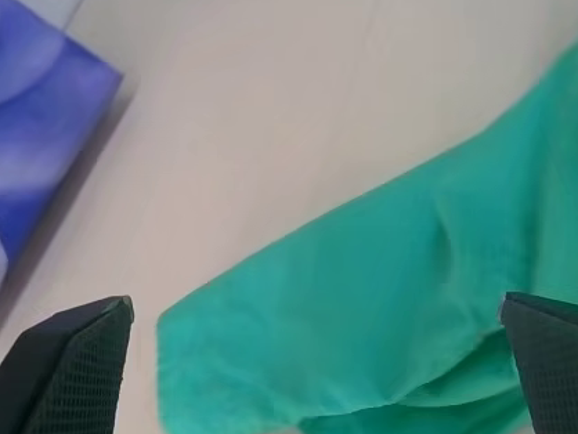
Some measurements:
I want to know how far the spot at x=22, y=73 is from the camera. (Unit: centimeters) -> 44.9 centimeters
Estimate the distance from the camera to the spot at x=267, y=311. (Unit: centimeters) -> 26.2 centimeters
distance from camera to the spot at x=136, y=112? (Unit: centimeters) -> 50.3 centimeters
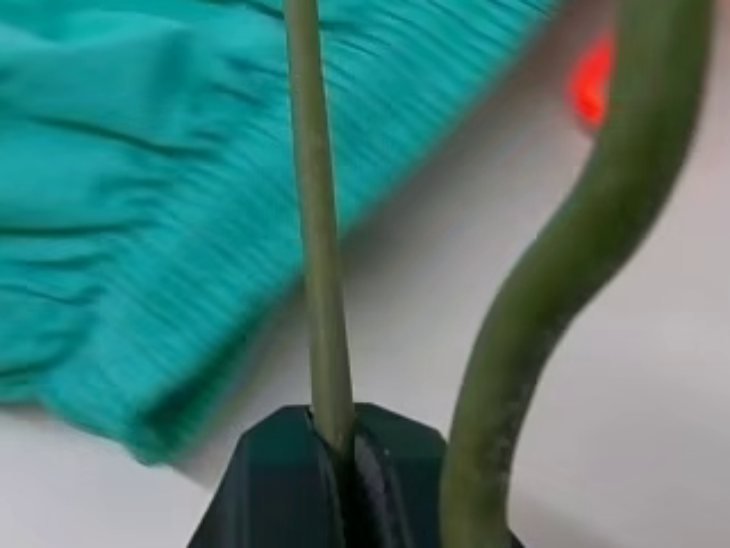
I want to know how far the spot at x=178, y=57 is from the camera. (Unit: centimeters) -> 14.4 centimeters
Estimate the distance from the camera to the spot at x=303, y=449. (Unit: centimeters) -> 7.5 centimeters
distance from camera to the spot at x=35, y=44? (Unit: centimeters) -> 14.5 centimeters
